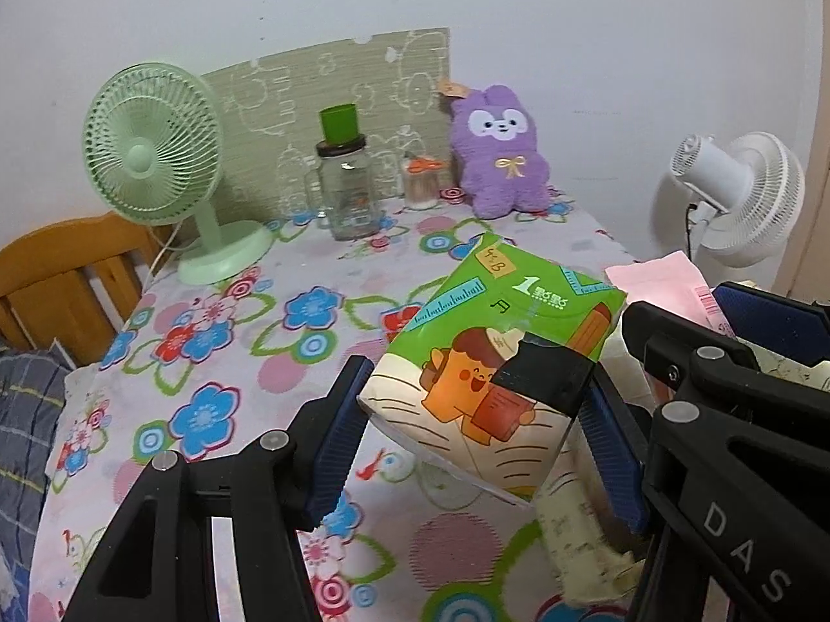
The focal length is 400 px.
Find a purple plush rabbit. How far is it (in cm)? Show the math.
Position in the image: (501, 153)
Edges: (457, 164), (537, 144)
Size in pixels = sqrt((537 - 457)^2 + (164 - 144)^2) = 82 px
Real size ≈ 12.7 cm
Depth = focal length * real size / size in pixels = 400 * 12.7 / 82 = 62.0 cm
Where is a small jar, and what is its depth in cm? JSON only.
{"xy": [421, 182], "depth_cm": 60.3}
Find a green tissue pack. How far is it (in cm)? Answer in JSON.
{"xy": [501, 333], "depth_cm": 10.5}
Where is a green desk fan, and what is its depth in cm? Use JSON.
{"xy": [160, 160], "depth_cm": 34.8}
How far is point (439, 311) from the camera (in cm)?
11.2
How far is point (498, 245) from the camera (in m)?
0.13
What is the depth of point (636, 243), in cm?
88.3
